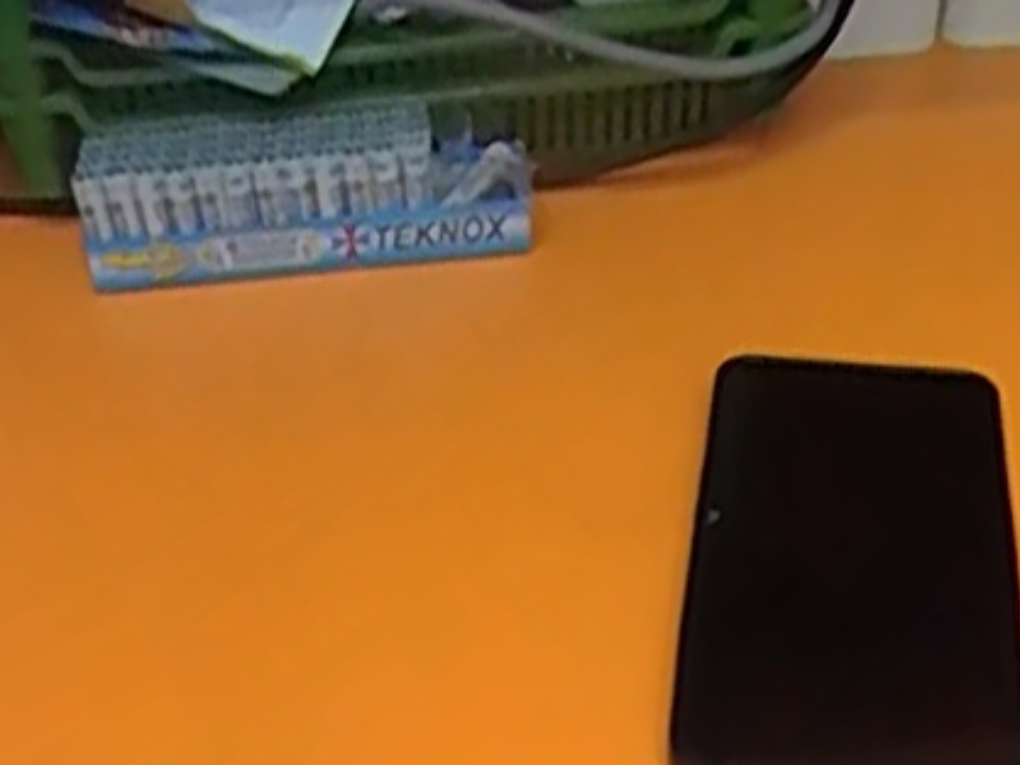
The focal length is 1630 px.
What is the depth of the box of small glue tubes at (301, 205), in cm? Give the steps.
Opposite edges: (77, 211), (533, 170)
True size ≈ 15.8 cm
Size in the image = √((533 − 77)² + (211 − 170)²) = 458 px
Depth = focal length × true size ÷ size in the image = 1630 × 15.8 ÷ 458 = 56.2 cm
